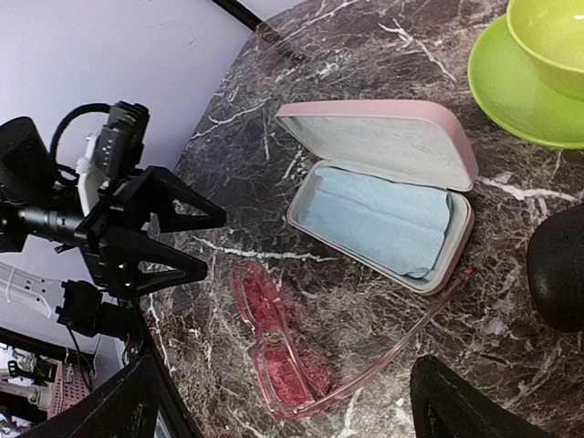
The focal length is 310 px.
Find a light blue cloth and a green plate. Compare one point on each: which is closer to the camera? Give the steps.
Light blue cloth: at (390, 223), depth ≈ 22.2 cm
Green plate: at (507, 88), depth ≈ 17.7 cm
Depths: 17.7 < 22.2
Closer to the camera: green plate
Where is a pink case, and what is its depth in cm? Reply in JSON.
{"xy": [411, 141], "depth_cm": 18.8}
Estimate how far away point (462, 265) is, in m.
0.17
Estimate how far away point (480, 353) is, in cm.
14.5
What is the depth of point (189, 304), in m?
0.40
